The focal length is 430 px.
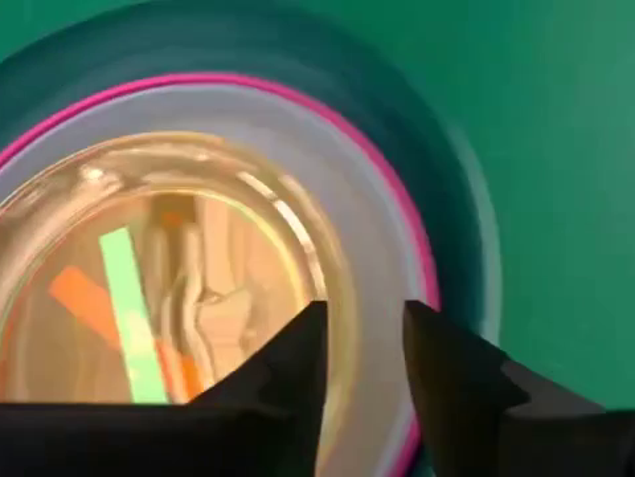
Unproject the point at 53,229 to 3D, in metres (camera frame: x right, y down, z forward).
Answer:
(-0.106, -0.003, 0.172)

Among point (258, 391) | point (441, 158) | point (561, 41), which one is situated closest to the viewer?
point (258, 391)

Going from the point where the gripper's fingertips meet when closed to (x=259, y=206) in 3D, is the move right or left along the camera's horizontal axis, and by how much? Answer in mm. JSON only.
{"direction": "left", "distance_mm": 34}

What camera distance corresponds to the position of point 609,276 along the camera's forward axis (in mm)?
165

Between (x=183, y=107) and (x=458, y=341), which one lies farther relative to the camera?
(x=183, y=107)

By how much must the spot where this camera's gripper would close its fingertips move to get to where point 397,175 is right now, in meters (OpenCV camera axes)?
(0.018, -0.043, 0.049)

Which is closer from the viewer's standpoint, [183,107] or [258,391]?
[258,391]

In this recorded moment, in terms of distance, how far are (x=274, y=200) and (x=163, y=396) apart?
0.083 metres

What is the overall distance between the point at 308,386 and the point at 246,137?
0.122 meters

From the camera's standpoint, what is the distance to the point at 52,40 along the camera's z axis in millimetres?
187

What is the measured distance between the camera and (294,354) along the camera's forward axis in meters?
0.074

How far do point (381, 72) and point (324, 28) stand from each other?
0.031m

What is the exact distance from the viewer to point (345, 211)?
15.9 centimetres

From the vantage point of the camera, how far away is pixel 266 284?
16.5 cm

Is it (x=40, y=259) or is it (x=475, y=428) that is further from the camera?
(x=40, y=259)

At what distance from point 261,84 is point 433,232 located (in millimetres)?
90

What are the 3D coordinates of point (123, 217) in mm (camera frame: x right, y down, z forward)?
(-77, -8, 171)

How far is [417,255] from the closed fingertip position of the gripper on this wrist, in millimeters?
46

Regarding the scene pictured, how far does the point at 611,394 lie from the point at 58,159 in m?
0.227

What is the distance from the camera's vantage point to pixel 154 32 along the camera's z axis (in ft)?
0.614

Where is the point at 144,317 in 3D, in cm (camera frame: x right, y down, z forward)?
(-6.7, 3.0, 16.5)

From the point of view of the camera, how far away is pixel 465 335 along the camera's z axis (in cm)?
8.4

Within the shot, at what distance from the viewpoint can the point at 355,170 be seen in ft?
0.524

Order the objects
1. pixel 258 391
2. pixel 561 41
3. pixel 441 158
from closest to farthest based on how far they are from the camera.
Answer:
pixel 258 391 < pixel 441 158 < pixel 561 41

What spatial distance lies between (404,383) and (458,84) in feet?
0.491

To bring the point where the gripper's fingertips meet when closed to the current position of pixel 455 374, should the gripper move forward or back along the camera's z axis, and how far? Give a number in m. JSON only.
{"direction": "back", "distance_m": 0.037}

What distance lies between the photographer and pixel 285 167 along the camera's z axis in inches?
6.55
